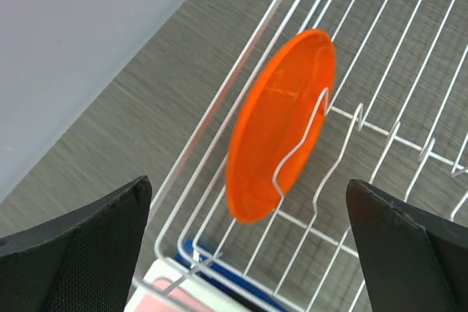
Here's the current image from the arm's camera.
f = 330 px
Ignoring the half of the frame that the part of the dish rack at pixel <423, 122> is missing from, which half remains to look at, left or right?
A. left B. right
Answer:
B
Counting pixel columns from the left edge, does the dish rack at pixel <423, 122> come after the middle column?
A. yes B. no
Answer:
A
